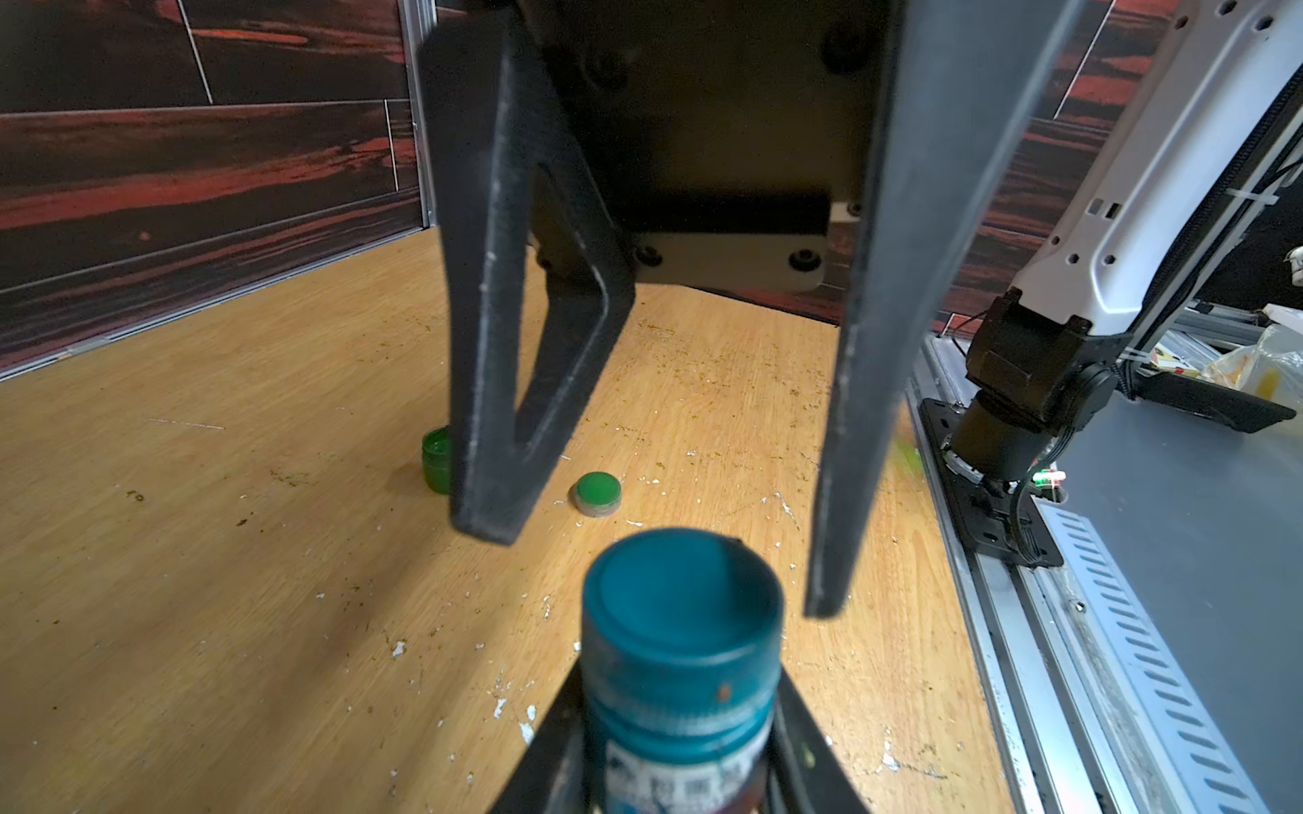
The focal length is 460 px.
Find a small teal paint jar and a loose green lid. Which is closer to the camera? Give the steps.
Small teal paint jar: pixel (677, 753), depth ≈ 6.2 cm
Loose green lid: pixel (598, 492), depth ≈ 32.5 cm
Depths: 6.2 < 32.5
Closer to the camera: small teal paint jar
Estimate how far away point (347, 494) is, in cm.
30.5
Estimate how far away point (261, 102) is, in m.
0.475
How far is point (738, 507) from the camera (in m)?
0.352
